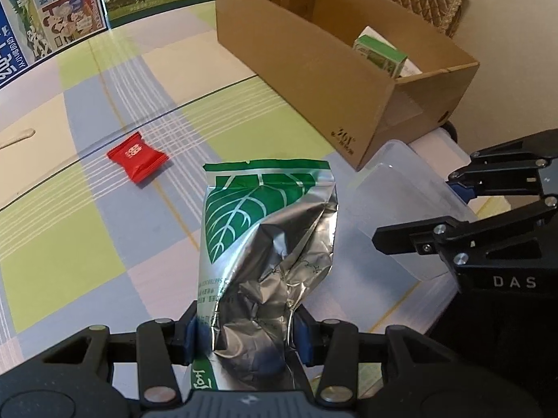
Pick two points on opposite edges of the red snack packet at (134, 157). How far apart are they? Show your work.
Actual size ≈ 3.8 cm
Edge pixels: (123, 170), (148, 144)
Size in pixels = √((148 - 123)² + (170 - 144)²) = 36 px
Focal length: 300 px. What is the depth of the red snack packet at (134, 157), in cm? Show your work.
Distance from the camera = focal length · actual size / size in pixels = 300 · 3.8 / 36 = 31.7 cm
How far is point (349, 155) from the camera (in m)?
0.31
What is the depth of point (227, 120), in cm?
34.8
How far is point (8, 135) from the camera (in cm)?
33.8
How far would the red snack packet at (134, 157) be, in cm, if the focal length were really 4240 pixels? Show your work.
Distance from the camera = focal length · actual size / size in pixels = 4240 · 3.8 / 36 = 447.6 cm
